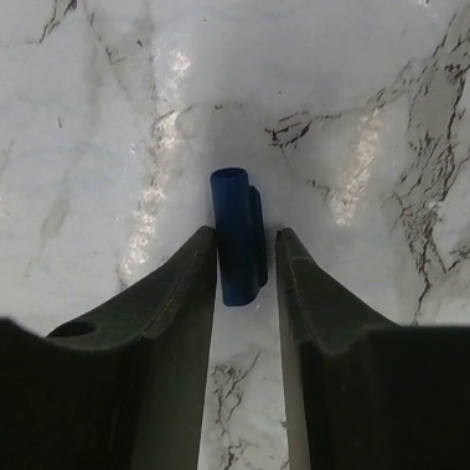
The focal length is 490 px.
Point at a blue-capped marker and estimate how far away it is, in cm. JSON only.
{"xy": [235, 197], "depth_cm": 14.0}
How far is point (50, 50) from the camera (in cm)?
13.4
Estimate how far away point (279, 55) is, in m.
0.134
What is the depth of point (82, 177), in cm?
14.6
